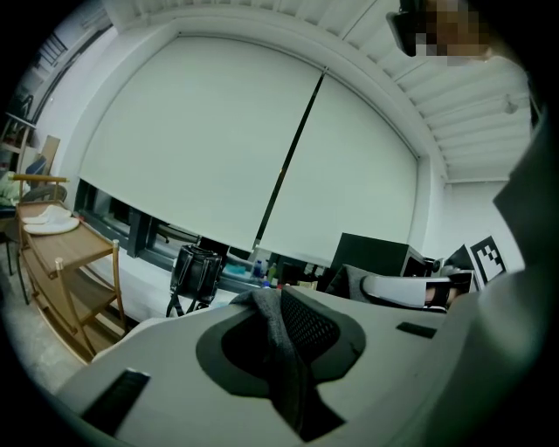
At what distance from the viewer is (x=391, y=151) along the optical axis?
42.21 inches

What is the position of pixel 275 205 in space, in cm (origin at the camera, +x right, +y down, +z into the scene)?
(-2.7, -11.4, 79.9)

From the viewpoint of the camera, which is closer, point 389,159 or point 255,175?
point 255,175

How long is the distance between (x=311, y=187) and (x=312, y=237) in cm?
34.3

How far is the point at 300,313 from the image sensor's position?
8.2cm

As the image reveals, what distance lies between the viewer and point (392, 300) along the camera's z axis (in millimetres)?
106

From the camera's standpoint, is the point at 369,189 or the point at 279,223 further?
the point at 369,189

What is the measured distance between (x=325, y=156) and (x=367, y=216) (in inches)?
24.04

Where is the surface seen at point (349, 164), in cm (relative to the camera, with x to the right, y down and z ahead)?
(55.2, -47.3, 92.1)

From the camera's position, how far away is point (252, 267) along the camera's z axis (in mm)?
1195

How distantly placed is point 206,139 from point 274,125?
17.34 inches

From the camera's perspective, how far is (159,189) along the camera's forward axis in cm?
60.9

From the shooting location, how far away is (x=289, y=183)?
2.654 ft

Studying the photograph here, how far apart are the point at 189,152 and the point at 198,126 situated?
18.5cm

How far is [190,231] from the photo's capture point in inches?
26.80

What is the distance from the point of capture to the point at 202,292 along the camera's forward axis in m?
0.62

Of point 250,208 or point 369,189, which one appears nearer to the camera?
point 250,208

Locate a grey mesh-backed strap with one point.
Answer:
(282,345)
